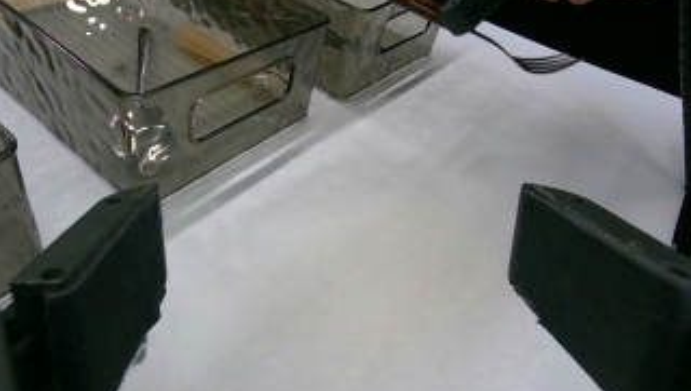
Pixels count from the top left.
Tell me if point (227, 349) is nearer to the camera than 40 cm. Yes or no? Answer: Yes
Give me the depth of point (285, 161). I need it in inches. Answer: Depth: 12.2 in.
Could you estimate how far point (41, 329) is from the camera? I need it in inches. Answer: 2.4 in, roughly.
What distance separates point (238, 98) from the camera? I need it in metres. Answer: I'd estimate 0.340 m.
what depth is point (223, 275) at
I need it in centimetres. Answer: Maybe 23.6 cm.
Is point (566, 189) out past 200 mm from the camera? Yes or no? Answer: Yes
